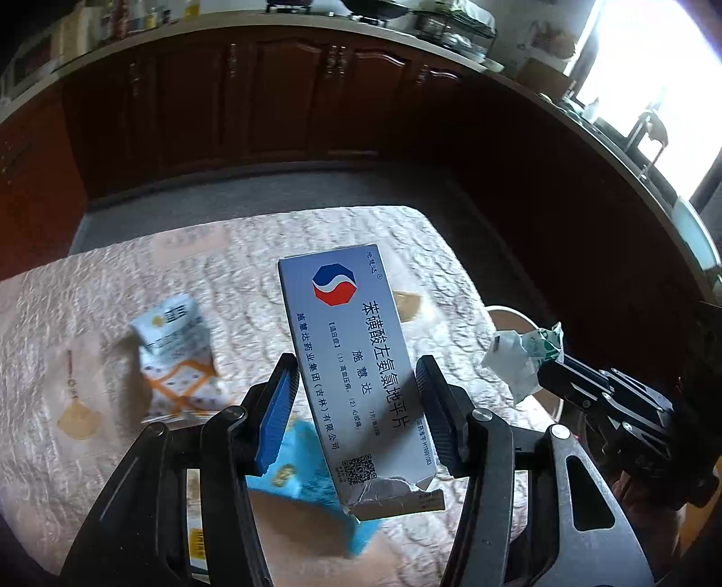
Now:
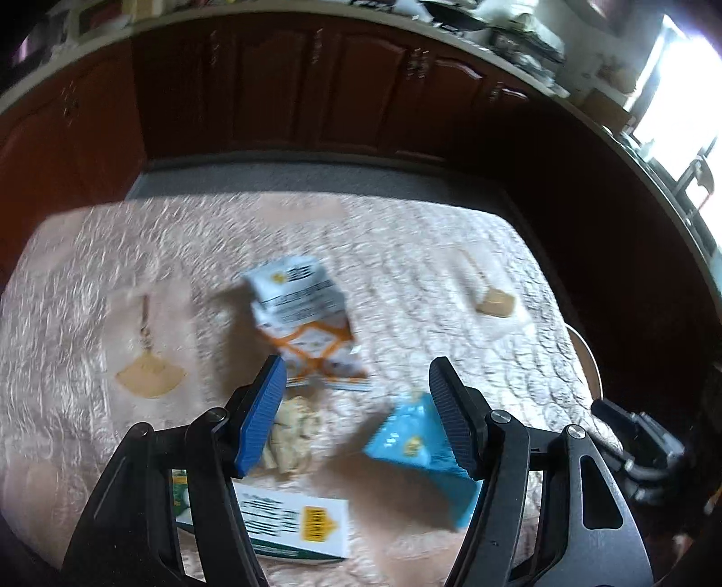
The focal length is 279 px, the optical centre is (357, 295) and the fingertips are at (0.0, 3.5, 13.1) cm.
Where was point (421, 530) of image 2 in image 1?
[314, 557]
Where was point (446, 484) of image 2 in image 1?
[320, 513]
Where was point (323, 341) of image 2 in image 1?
[191, 378]
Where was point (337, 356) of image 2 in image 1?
[200, 392]
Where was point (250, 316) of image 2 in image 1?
[138, 360]
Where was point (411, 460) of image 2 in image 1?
[278, 490]
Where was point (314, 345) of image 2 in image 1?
[183, 383]
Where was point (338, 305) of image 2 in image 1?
[206, 341]
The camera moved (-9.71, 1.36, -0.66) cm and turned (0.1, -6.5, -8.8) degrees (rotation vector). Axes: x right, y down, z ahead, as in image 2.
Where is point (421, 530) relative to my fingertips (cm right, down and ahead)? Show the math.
In image 1: (314, 557)
Lens distortion: too large to triangulate
Estimated depth ≈ 16.2 cm
Right of the camera ≈ 5.2 cm
Down from the camera ≈ 19.2 cm
Offset = (right, down, depth) − fingertips = (5.2, 19.2, 16.2) − (0.0, 3.5, 13.1) = (5.2, 15.7, 3.1) cm
Between the fingers? no
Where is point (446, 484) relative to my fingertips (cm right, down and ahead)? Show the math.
In image 1: (320, 513)
Lens distortion: too large to triangulate
Estimated depth ≈ 18.0 cm
Right of the camera ≈ 7.2 cm
Down from the camera ≈ 15.3 cm
Offset = (right, down, depth) − fingertips = (7.2, 15.3, 18.0) − (0.0, 3.5, 13.1) = (7.2, 11.8, 4.9) cm
Between the fingers? no
